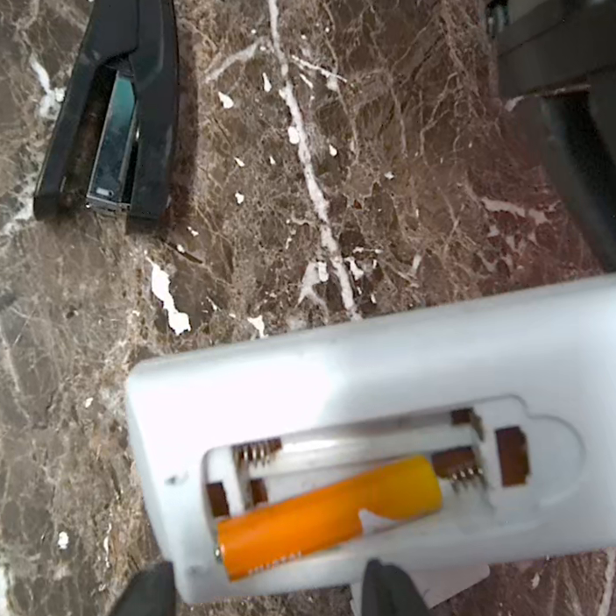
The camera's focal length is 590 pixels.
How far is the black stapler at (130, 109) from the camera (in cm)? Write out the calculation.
Physical size ≈ 4.4 cm
Edges: (66, 90), (174, 122)
Apparent size = √((174 − 66)² + (122 − 90)²) = 113 px
Distance from the camera = focal length × physical size / apparent size = 590 × 4.4 / 113 = 23.0 cm
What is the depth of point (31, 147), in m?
0.254
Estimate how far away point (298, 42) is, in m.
0.299
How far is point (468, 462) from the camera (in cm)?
11.5
